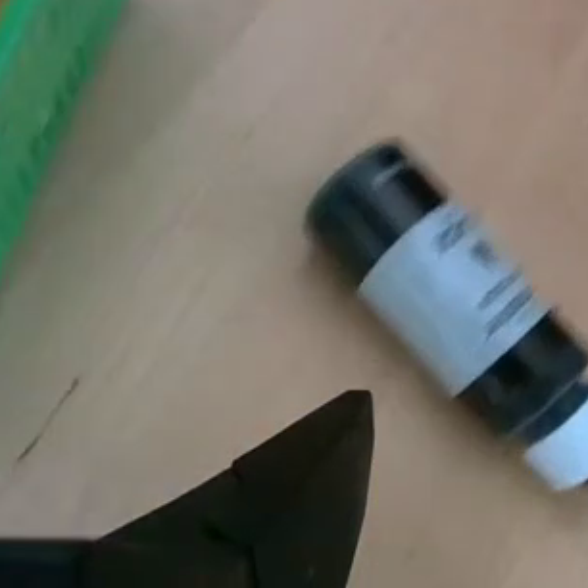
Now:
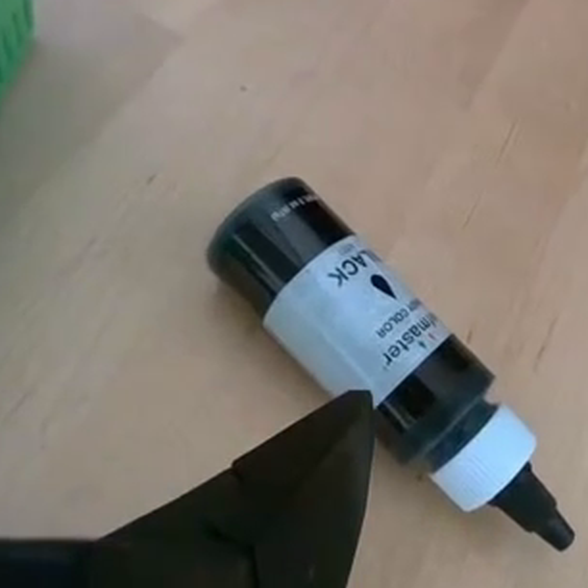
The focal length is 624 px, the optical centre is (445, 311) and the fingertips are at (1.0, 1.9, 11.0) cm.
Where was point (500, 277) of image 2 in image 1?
out of view
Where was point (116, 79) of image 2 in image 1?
[208, 39]
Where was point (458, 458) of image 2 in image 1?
[554, 436]
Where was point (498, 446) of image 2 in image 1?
out of view
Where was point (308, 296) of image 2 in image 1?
[406, 266]
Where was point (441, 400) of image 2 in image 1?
[539, 376]
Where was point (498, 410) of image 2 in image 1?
out of view
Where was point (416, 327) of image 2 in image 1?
[515, 301]
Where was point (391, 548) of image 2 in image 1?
[479, 523]
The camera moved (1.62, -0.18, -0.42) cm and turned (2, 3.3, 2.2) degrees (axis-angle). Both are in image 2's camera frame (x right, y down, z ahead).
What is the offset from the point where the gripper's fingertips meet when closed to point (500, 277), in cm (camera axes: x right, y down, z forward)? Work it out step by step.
Match in image 1: out of view, so can't triangulate
Depth by eye ≈ 21.2 cm
Right of the camera = (x − centre x) × depth ÷ focal length = (500 − 445) × 21.2 ÷ 624 = 1.9 cm
Down from the camera = (y − centre y) × depth ÷ focal length = (277 − 311) × 21.2 ÷ 624 = -1.2 cm
Offset = (right, down, depth) − fingertips = (1.9, -1.2, 21.2) − (1.0, 1.9, 11.0) = (0.9, -3.1, 10.2) cm
Is that point where the fingertips would close? no
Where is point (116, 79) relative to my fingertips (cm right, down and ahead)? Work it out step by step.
Match in image 1: (208, 39)
Lens distortion: small
With the camera's turn undone = (208, 39) rotated by (-2, -3.3, -2.2) degrees = (160, 68)
Parallax in x = 160 − 116 = 44 px
Pixels from centre = 160 − 445 = -285 px
Depth = (focal length × move right − pixels from centre × move ahead) ÷ parallax = (624 × 1.62 − (-285) × (-0.42)) ÷ 44 = (1010.88 − 119.7) ÷ 44 = 891.18 ÷ 44 = 20.3 cm
Right of the camera ≈ -10.9 cm
Down from the camera ≈ -7.6 cm
Offset = (right, down, depth) − fingertips = (-10.9, -7.6, 20.3) − (1.0, 1.9, 11.0) = (-11.9, -9.5, 9.3) cm
Is that point where the fingertips would close? no
